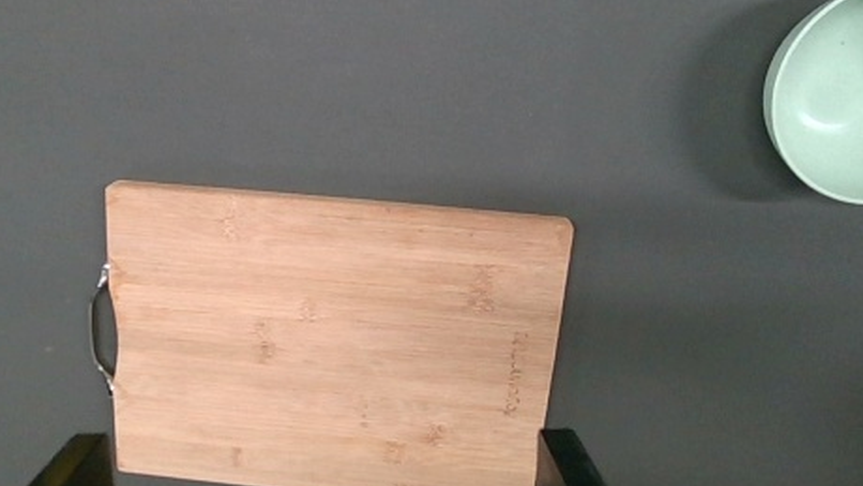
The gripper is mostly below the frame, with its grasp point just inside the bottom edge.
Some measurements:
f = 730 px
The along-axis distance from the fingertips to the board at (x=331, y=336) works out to 367 mm.
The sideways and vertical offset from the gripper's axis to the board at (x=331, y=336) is 21 mm to the left and 68 mm down.
